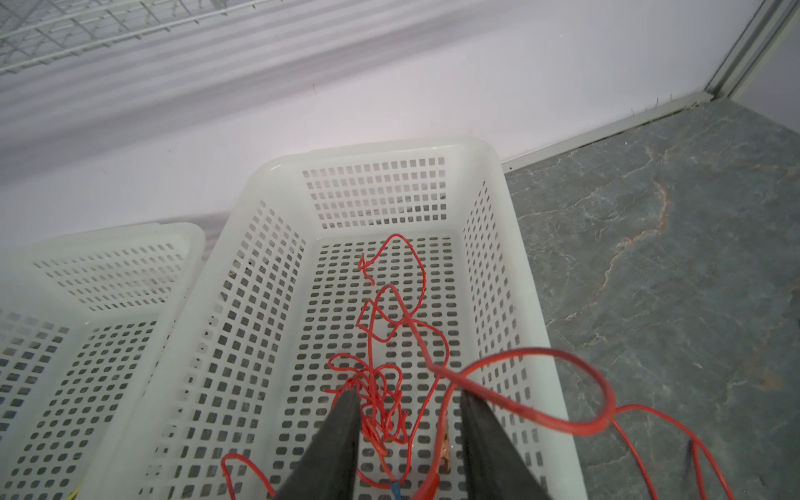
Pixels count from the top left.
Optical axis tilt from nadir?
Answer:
36 deg.
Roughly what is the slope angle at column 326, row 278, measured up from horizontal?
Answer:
4 deg.
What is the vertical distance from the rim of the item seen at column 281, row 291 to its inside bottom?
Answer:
0.099 m.
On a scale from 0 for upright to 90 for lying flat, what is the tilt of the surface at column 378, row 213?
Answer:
13 deg.
